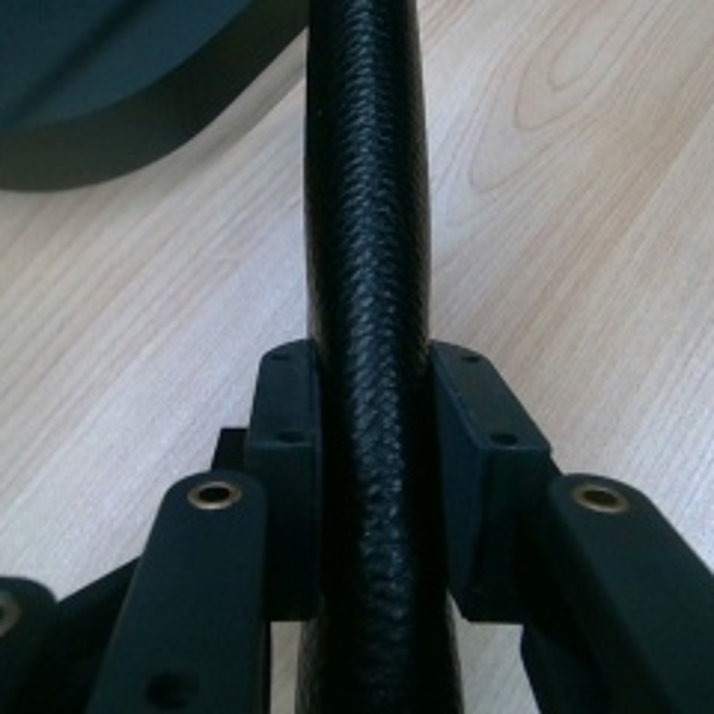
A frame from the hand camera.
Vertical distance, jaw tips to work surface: 6.8 centimeters
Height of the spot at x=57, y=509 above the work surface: 0.0 centimeters
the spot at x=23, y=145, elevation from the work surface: 2.3 centimeters
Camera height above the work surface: 17.6 centimeters
